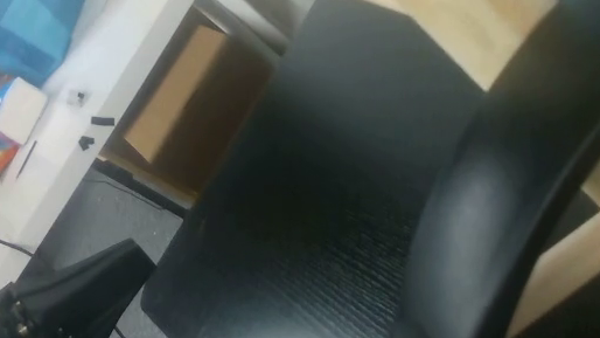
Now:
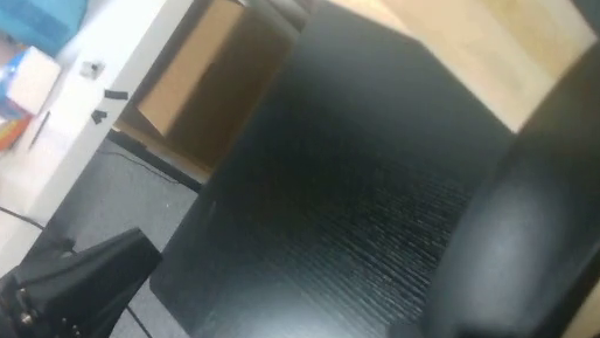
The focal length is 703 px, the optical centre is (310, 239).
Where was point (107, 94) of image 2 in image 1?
[94, 120]
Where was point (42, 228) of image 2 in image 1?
[31, 255]
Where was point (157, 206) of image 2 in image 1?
[144, 234]
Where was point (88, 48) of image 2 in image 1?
[73, 77]
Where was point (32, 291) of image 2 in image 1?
[27, 303]
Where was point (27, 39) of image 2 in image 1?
[12, 70]
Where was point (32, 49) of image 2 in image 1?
[17, 80]
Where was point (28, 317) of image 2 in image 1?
[24, 328]
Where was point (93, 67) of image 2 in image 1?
[80, 95]
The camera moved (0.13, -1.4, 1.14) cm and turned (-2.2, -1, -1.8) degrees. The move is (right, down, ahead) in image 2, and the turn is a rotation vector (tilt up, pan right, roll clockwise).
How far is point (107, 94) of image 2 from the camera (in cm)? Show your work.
Match in image 1: (94, 120)
Lens distortion: small
Without the rotation = (94, 120) rotated by (2.2, 1, 1.8) degrees = (110, 86)
Parallax in y = 86 - 94 = -8 px, too small to triangulate
Estimated depth: about 110.4 cm
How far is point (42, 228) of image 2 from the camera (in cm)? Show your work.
Match in image 1: (31, 255)
Lens distortion: small
Without the rotation = (31, 255) rotated by (2.2, 1, 1.8) degrees = (45, 219)
Parallax in y = 219 - 228 = -9 px, too small to triangulate
Estimated depth: about 108.2 cm
